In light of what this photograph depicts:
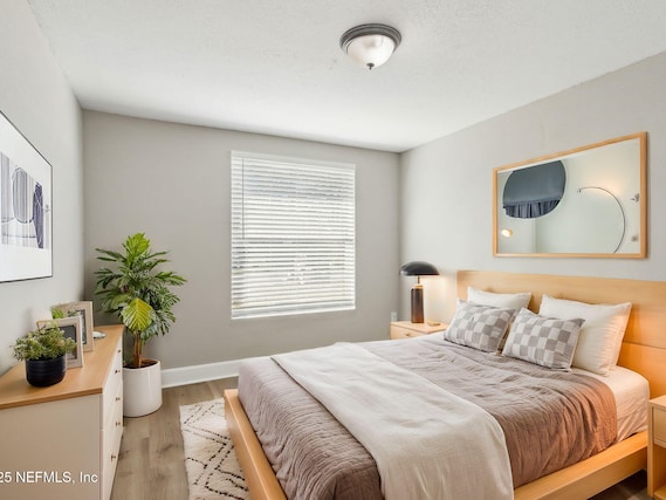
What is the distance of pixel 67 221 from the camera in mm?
2859

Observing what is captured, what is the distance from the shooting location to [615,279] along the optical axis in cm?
262

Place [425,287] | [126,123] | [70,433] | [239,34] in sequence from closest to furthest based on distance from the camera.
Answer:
1. [70,433]
2. [239,34]
3. [126,123]
4. [425,287]

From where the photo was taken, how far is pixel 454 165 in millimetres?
4040

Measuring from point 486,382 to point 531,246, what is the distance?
4.89ft

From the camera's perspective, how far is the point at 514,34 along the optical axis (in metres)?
2.20

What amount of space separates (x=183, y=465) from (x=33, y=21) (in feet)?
8.88

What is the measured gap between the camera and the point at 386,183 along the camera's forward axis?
4.90 metres

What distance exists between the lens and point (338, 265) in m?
4.66

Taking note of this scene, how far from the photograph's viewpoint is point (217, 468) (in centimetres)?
239

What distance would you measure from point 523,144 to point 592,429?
2.28m

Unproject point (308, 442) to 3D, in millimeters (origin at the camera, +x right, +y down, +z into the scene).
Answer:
(-104, 825, 1639)

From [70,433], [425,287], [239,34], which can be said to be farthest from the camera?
[425,287]

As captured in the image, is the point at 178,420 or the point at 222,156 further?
the point at 222,156

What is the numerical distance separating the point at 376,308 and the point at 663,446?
10.3 ft

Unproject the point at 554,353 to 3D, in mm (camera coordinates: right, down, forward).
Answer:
(1440, 670, 2434)

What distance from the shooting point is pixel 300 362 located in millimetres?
2607

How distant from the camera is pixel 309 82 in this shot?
9.48 feet

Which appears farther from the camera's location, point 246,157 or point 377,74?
point 246,157

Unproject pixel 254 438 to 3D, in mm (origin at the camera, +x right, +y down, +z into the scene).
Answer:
(-436, 1055, 2142)

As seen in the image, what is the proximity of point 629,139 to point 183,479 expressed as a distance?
11.8ft

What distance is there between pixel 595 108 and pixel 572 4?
43.2 inches

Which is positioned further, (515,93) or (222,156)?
(222,156)
